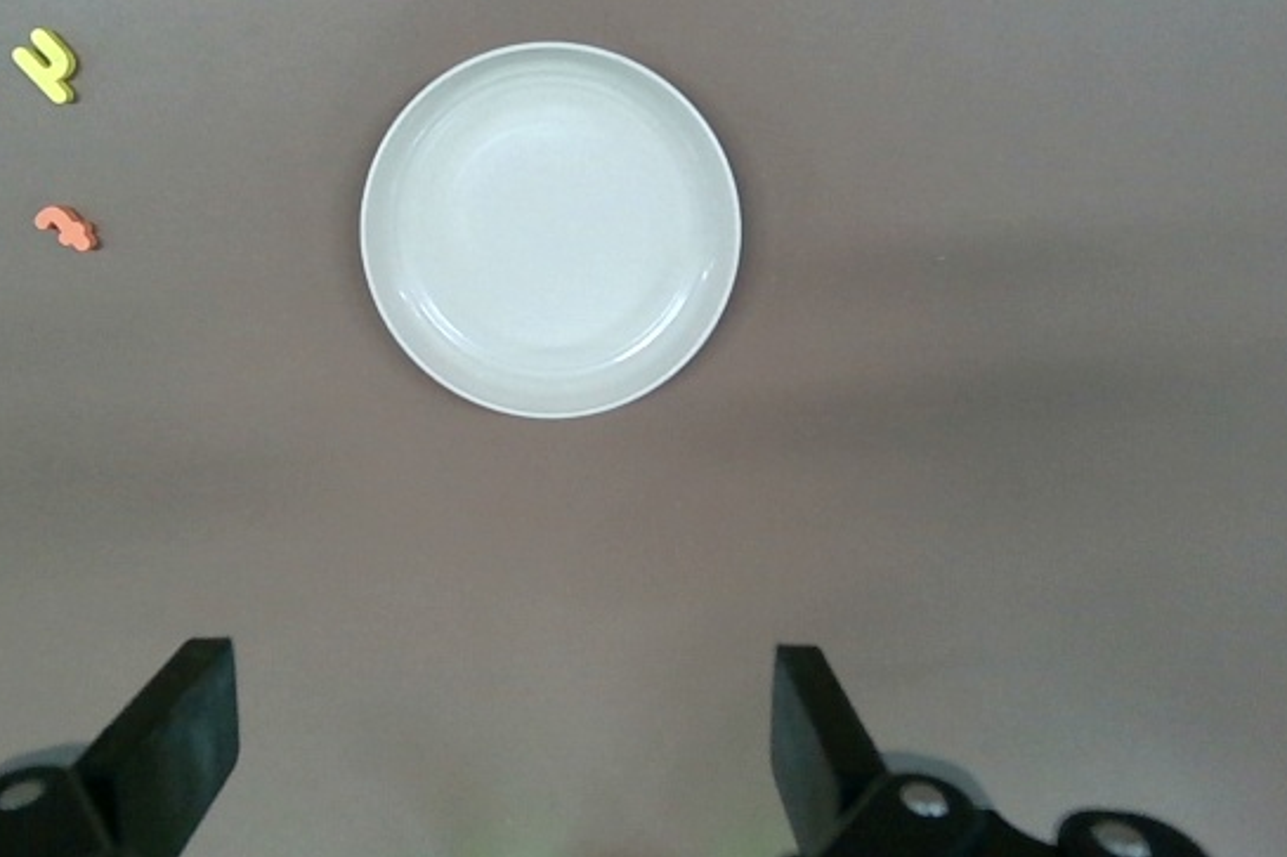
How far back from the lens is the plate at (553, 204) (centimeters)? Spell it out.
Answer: Forty-nine centimetres
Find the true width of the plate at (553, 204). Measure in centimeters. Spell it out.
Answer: Twenty centimetres
